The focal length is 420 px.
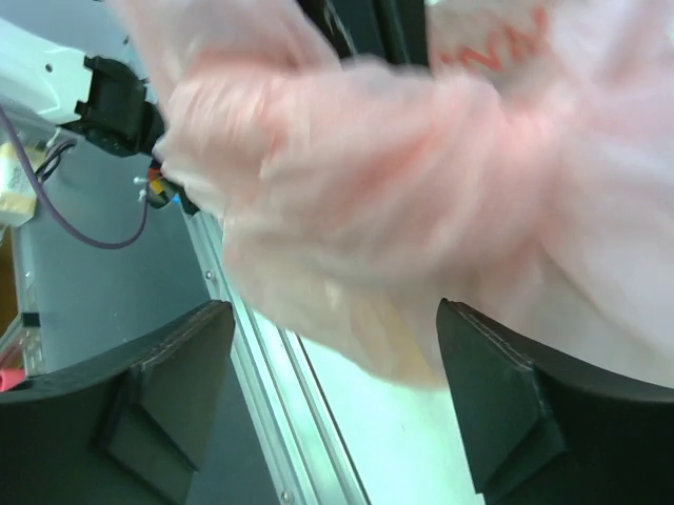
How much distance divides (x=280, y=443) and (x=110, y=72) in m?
0.406

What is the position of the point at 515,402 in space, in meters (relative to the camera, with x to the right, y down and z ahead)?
(0.037, 0.031, 0.084)

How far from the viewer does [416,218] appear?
108mm

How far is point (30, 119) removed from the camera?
2.294 feet

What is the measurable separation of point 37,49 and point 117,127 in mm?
89

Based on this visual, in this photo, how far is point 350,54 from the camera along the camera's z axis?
0.101 meters

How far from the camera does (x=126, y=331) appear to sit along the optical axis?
56.0cm

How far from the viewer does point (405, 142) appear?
0.098 m

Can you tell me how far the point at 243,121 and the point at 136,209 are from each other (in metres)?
0.565

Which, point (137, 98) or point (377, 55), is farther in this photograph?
point (137, 98)

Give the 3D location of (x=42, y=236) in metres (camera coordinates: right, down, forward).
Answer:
(-0.554, -0.028, 0.778)

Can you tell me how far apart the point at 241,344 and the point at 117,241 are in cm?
30.8

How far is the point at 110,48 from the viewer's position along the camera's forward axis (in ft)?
2.273

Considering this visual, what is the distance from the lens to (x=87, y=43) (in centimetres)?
67.2

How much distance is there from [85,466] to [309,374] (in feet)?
1.044

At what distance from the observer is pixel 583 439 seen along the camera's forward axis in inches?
2.50

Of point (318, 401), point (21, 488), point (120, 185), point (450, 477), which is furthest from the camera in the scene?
point (120, 185)

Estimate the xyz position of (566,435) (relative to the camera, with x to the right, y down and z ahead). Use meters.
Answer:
(0.038, 0.030, 0.068)

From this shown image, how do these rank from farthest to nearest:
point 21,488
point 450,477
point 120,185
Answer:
1. point 120,185
2. point 450,477
3. point 21,488

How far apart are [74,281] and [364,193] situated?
2.369 ft

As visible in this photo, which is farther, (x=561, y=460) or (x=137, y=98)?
(x=137, y=98)

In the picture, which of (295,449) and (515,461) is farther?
(295,449)

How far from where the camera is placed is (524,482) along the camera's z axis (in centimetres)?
8.3
